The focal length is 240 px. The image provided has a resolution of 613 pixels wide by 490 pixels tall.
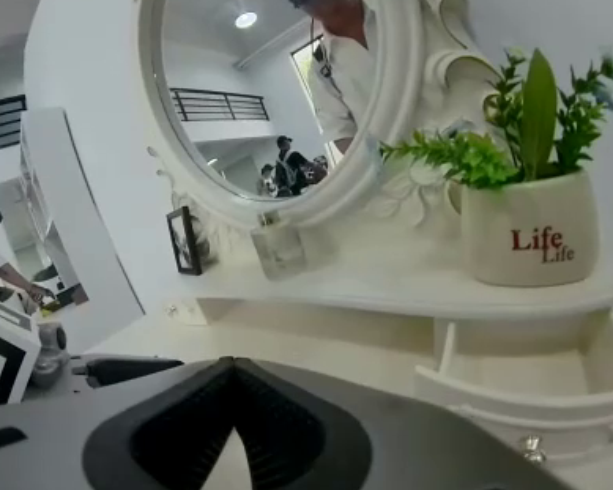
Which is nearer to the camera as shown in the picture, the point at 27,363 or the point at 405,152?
the point at 27,363

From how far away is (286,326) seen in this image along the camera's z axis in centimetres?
37.7

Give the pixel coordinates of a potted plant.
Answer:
(531, 230)

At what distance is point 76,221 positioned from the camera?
0.872 m

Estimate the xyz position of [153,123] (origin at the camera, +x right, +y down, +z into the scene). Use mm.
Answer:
(-321, -277, 417)

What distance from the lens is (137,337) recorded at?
0.438 m

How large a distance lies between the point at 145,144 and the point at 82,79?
2.278 ft

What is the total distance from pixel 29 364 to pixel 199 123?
5313mm

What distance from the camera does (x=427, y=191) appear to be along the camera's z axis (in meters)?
0.281

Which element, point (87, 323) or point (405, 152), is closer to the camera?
point (405, 152)

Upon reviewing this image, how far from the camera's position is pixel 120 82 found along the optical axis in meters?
0.478

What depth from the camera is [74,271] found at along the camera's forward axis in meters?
0.851

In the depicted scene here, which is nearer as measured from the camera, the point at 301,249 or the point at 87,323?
the point at 301,249

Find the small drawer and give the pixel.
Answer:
(531, 378)

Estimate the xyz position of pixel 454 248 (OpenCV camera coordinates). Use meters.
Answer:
(0.171, 0.003, 0.270)

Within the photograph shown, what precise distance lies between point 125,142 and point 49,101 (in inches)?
54.24

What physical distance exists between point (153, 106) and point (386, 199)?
0.504 m

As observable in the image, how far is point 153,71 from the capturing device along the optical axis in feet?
1.289

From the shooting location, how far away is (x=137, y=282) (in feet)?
3.328
